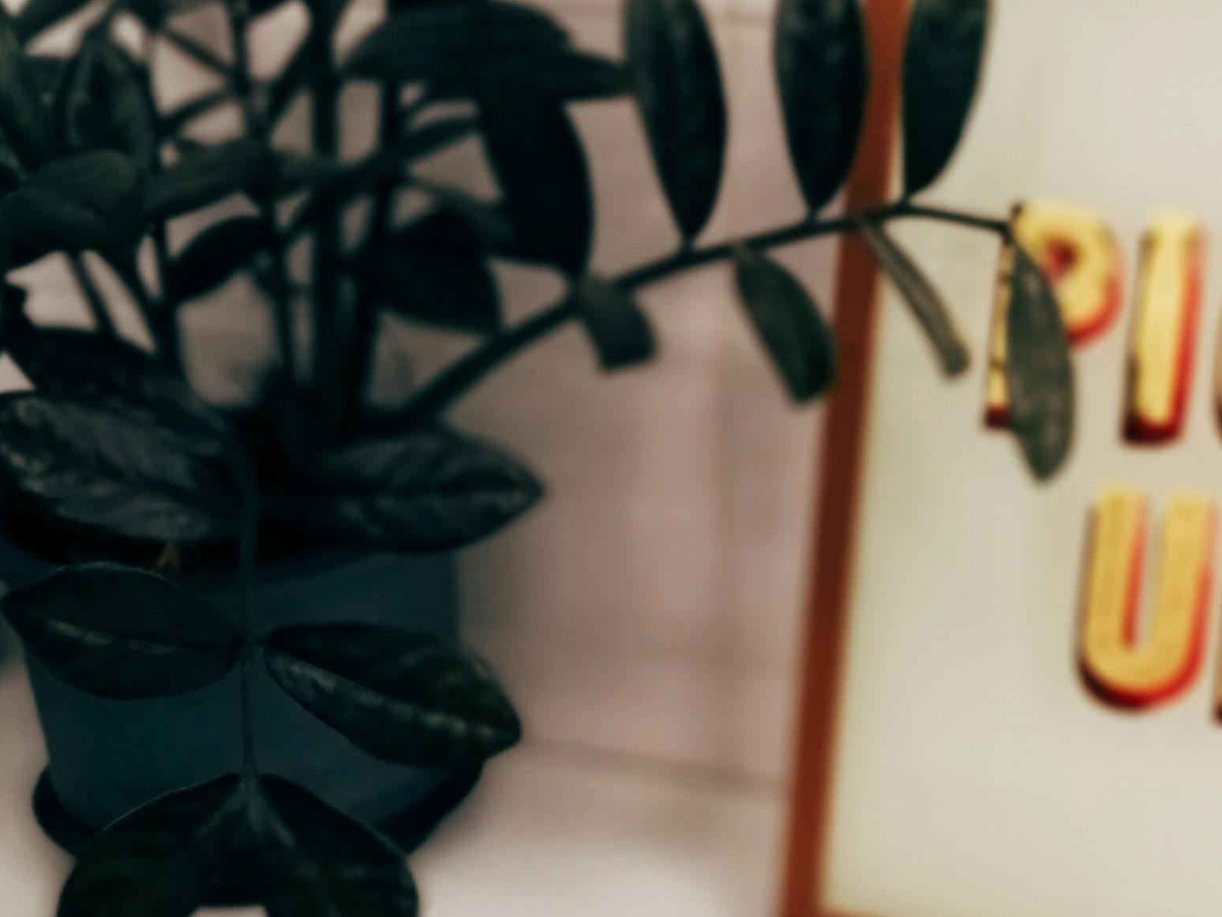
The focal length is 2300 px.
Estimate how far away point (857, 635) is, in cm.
74.1
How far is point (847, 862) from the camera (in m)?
0.746
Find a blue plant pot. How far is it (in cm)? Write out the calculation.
Position in the image: (210, 719)
Opposite edges: (34, 699), (453, 636)
Size in pixels = √((453 − 34)² + (699 − 636)²) = 424 px
Real size ≈ 12.9 cm
Depth = focal length × real size ÷ size in pixels = 2300 × 12.9 ÷ 424 = 70.0 cm
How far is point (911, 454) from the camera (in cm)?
72.9
